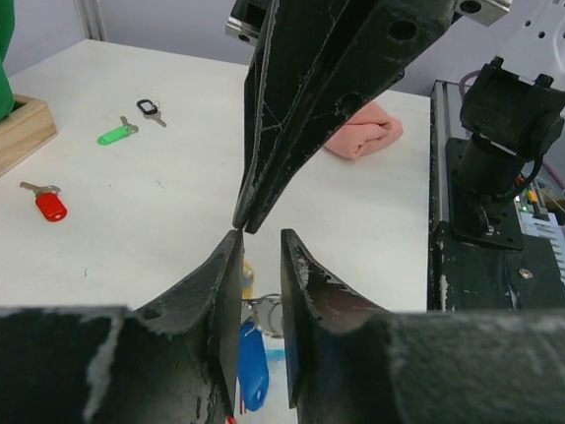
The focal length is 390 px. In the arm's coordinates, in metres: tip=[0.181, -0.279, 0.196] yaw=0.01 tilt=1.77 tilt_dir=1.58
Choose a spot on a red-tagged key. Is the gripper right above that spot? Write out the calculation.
Red-tagged key: at (49, 205)
Where the gripper would land: (262, 421)
Gap right in the picture ≈ -0.232 m
Gap up in the picture ≈ 0.207 m
Picture right, in the arm's axes = (cos(yaw), sin(yaw)) = (cos(0.01), sin(0.01)) = (1.000, 0.010)
Picture up, in the arm's axes = (-sin(yaw), cos(yaw)) = (-0.010, 1.000)
Move = gap right * picture right + gap up * picture up = -0.232 * (1.000, 0.010) + 0.207 * (-0.010, 1.000) = (-0.234, 0.205) m
New position = tip + move = (0.181, -0.279) + (-0.234, 0.205) = (-0.053, -0.074) m
Length of the move = sqrt((-0.234)^2 + 0.205^2) = 0.311 m
Lined up (within 0.02 m)? 0.311 >= 0.02, so no
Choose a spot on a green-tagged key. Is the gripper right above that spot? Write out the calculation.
Green-tagged key: at (126, 129)
Where the gripper would land: (262, 421)
Gap right in the picture ≈ -0.191 m
Gap up in the picture ≈ 0.367 m
Picture right, in the arm's axes = (cos(yaw), sin(yaw)) = (cos(0.01), sin(0.01)) = (1.000, 0.010)
Picture up, in the arm's axes = (-sin(yaw), cos(yaw)) = (-0.010, 1.000)
Move = gap right * picture right + gap up * picture up = -0.191 * (1.000, 0.010) + 0.367 * (-0.010, 1.000) = (-0.195, 0.365) m
New position = tip + move = (0.181, -0.279) + (-0.195, 0.365) = (-0.014, 0.086) m
Length of the move = sqrt((-0.195)^2 + 0.365^2) = 0.414 m
Lined up (within 0.02 m)? 0.414 >= 0.02, so no
